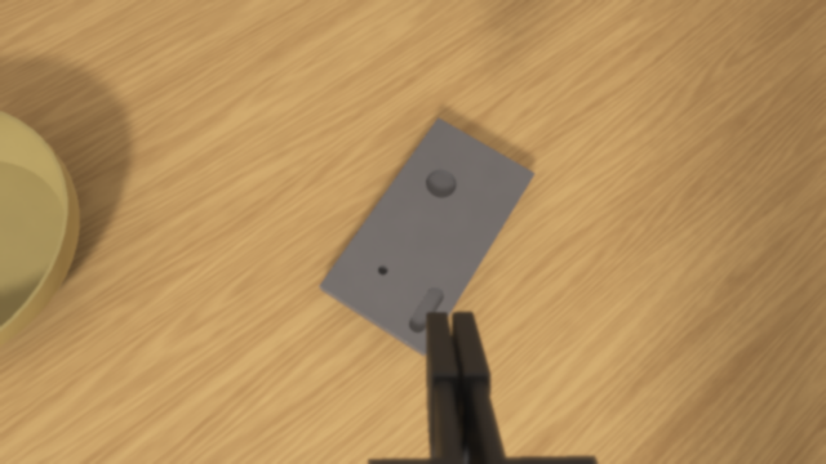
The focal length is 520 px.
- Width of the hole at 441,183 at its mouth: 18 millimeters
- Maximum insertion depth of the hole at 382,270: 6 millimeters
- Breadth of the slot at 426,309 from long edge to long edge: 9 millimeters
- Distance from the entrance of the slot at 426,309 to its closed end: 4 millimeters
